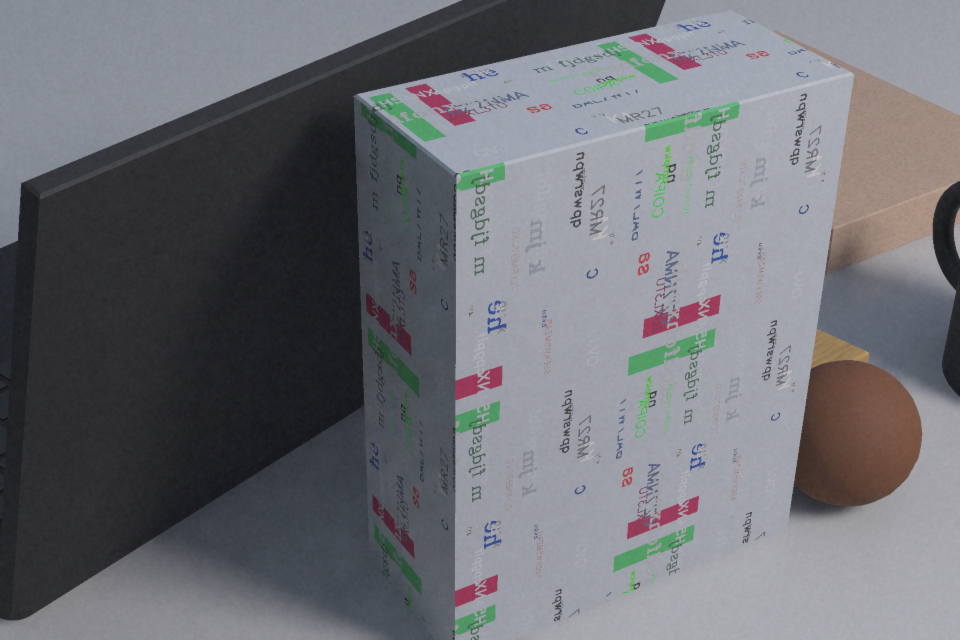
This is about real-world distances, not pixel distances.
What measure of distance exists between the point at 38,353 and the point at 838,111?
0.863 ft

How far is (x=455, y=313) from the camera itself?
47.1 cm

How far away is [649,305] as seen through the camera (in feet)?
1.680

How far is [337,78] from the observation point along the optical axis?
0.500 metres

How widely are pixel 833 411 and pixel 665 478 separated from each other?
7.8 cm

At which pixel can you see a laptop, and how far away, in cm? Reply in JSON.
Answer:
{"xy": [206, 295], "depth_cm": 52.1}

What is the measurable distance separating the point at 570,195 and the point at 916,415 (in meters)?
0.205

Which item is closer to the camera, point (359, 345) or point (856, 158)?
point (359, 345)

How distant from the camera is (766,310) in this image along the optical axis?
0.544 meters

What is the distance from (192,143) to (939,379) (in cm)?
38.0

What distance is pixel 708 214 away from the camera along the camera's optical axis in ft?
1.661

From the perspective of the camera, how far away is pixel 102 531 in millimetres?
567

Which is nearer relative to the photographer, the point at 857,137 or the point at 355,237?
the point at 355,237

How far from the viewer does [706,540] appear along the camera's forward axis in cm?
58.8

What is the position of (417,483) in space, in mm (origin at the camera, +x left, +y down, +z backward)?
(21, 55, -532)

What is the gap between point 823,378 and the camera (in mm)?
603

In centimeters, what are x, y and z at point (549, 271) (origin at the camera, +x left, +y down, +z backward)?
(-2.1, -1.5, -48.2)

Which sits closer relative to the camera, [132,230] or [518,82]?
[132,230]
